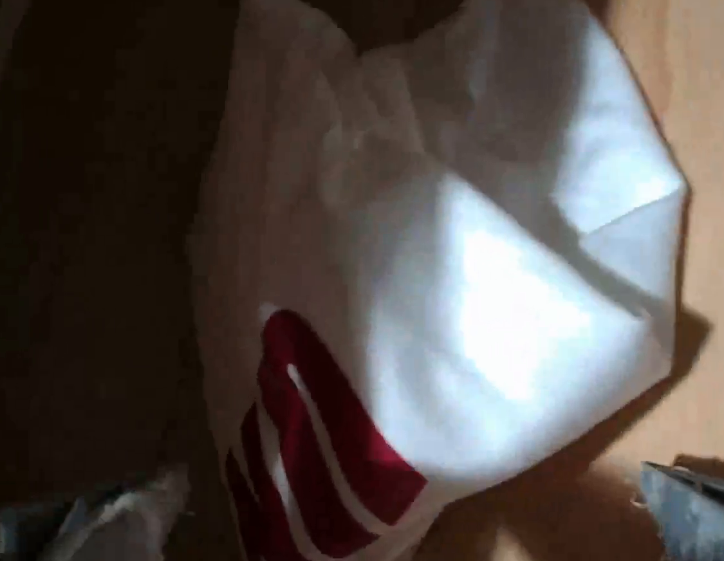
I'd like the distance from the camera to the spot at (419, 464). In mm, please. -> 128 millimetres.
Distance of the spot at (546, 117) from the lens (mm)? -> 171 millimetres.
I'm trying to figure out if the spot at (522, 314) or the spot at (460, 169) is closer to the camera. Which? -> The spot at (522, 314).
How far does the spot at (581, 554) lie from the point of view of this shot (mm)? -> 137 millimetres.
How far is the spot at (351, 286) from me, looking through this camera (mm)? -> 141 millimetres.
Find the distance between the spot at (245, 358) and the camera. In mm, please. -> 179 millimetres.
